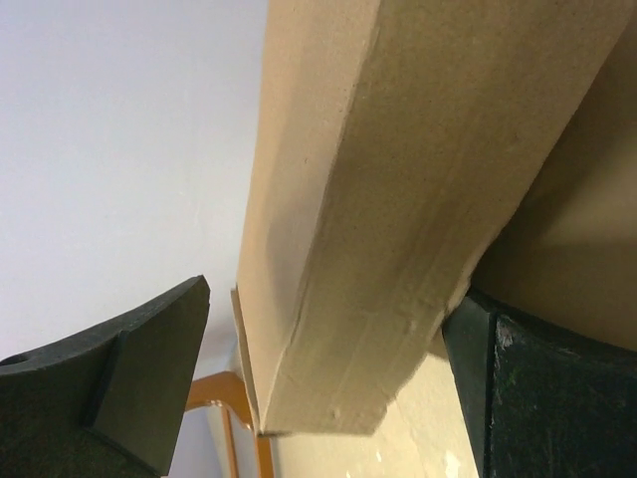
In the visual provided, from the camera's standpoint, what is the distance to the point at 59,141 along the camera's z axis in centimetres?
25.3

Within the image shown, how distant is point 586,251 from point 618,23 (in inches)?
2.32

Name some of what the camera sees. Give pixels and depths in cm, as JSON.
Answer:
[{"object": "cardboard box", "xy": [398, 179], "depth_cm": 9.8}]

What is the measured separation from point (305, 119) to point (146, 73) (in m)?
0.172

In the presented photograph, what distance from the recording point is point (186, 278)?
0.437 metres

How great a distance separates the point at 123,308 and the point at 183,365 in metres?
0.360

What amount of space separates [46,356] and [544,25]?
12.3cm

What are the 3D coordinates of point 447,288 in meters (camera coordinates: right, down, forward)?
(0.037, 0.013, 0.118)

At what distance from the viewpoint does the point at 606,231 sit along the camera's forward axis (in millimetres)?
106

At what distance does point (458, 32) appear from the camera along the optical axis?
79mm

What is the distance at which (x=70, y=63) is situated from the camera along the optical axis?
0.219 m

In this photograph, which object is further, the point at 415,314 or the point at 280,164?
the point at 280,164

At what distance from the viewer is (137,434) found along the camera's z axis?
96 mm

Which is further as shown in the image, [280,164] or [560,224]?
[280,164]

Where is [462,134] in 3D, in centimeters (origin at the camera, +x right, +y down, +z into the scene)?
(3.2, -2.6, 9.2)

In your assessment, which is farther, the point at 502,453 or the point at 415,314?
the point at 415,314

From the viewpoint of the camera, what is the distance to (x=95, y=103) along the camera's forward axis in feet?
0.795

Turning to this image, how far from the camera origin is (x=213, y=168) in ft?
1.067
